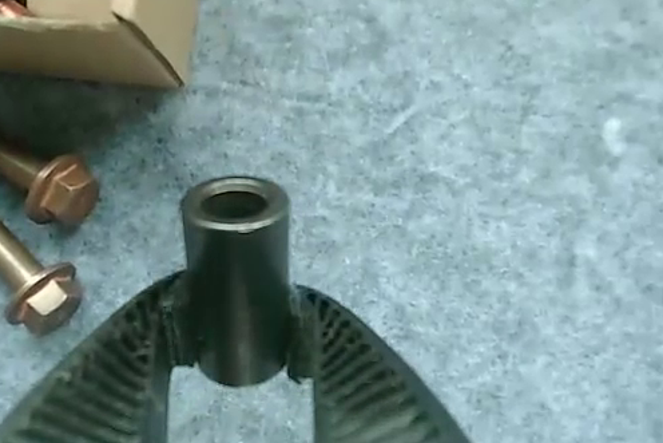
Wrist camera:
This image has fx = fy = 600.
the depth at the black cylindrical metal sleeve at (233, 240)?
4.0 inches

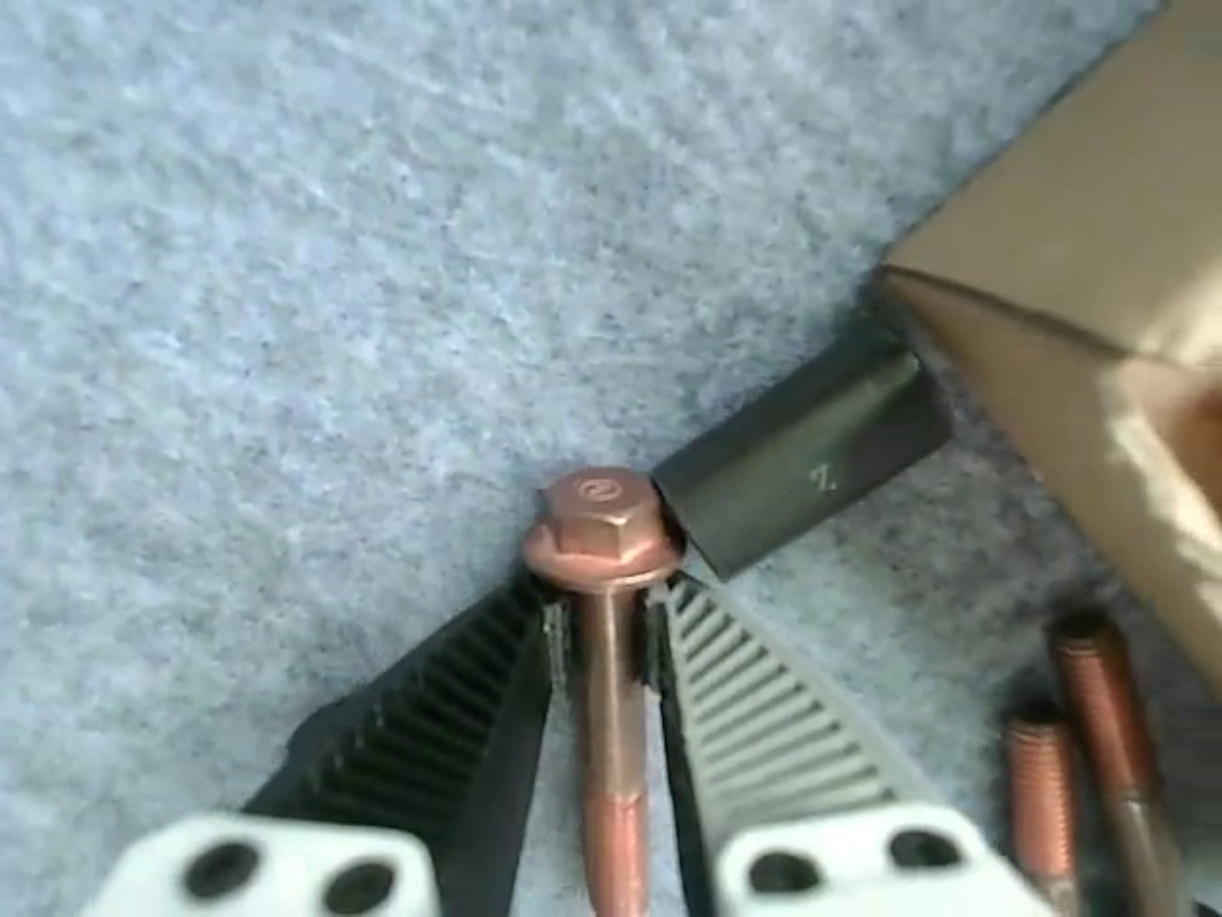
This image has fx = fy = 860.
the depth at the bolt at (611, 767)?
4.6 inches

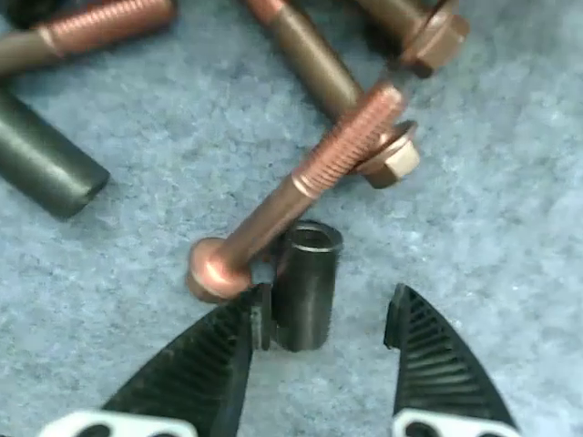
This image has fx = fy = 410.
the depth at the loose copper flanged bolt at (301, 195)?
3.9 inches

